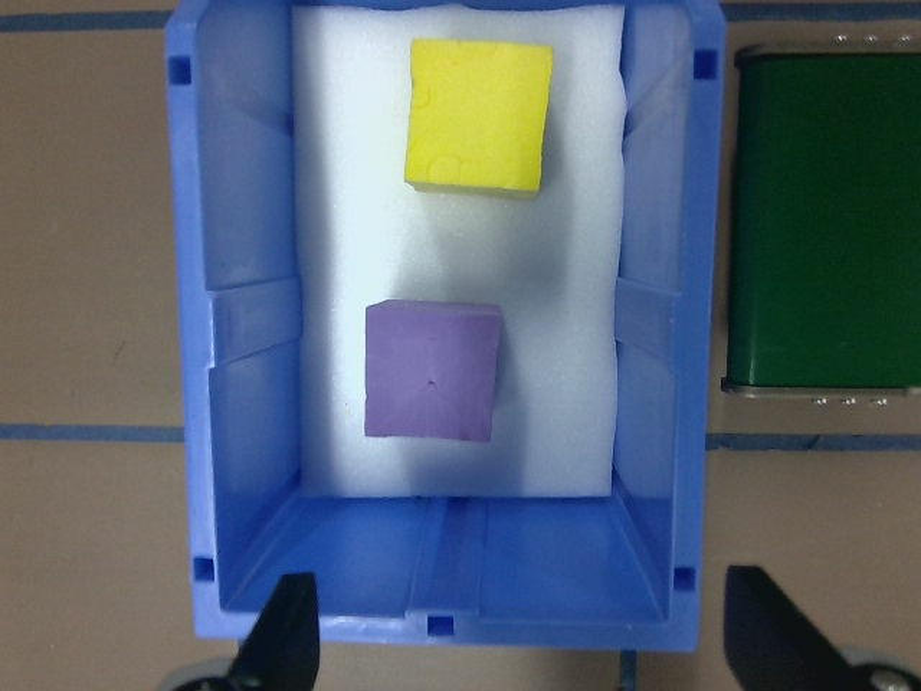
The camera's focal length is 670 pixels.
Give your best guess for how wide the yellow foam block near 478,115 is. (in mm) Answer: 58 millimetres
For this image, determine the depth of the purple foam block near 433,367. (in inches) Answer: 11.6 inches
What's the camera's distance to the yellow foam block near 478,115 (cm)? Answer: 28.1 centimetres
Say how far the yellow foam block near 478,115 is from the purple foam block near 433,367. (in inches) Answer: 4.3 inches
